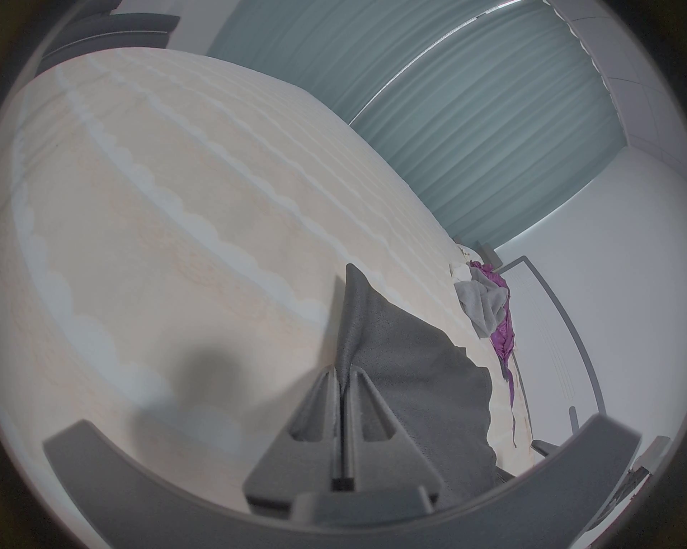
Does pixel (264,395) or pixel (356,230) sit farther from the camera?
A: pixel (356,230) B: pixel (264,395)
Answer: A
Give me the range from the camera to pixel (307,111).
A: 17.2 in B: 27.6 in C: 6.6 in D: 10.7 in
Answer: A
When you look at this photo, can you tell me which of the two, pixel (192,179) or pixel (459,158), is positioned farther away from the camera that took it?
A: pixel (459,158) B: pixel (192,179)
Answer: A
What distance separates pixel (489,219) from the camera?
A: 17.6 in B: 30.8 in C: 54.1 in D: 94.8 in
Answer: C
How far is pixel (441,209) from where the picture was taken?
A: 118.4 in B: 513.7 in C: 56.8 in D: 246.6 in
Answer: C
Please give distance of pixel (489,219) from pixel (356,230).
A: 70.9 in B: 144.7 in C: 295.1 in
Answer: A
